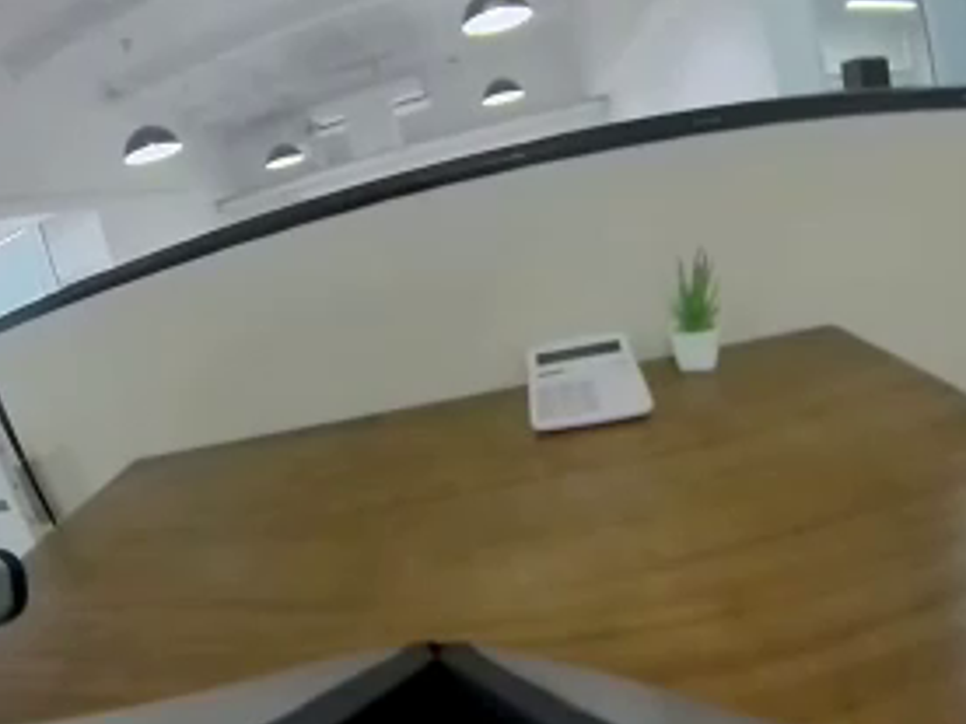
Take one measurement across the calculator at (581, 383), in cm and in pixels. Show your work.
Physical size ≈ 12.2 cm
Edges: (528, 391), (643, 374)
Size in the image = √((643 - 528)² + (391 - 374)²) = 116 px
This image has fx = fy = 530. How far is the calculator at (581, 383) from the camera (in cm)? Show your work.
Depth = focal length × physical size / size in the image = 530 × 12.2 / 116 = 55.7 cm
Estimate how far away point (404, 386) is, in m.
0.665
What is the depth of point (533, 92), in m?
4.867
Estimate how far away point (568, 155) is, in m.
0.555
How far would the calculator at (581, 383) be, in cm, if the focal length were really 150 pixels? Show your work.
Depth = focal length × physical size / size in the image = 150 × 12.2 / 116 = 15.8 cm
